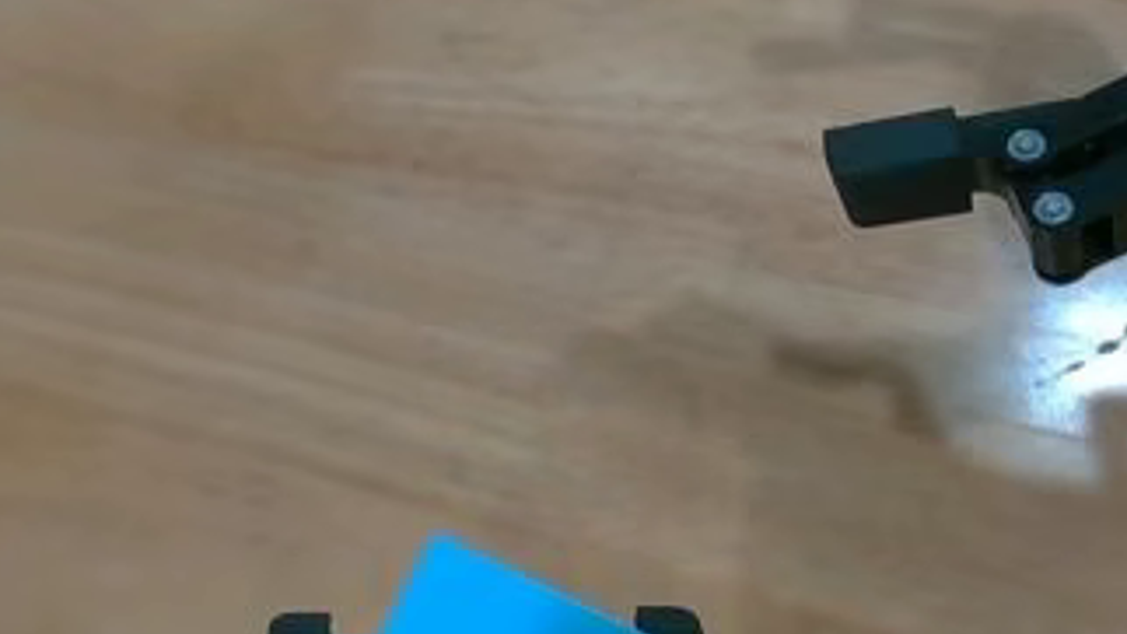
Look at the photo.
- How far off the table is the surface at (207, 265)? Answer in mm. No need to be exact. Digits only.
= 0
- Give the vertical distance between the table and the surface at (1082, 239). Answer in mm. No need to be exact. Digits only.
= 117
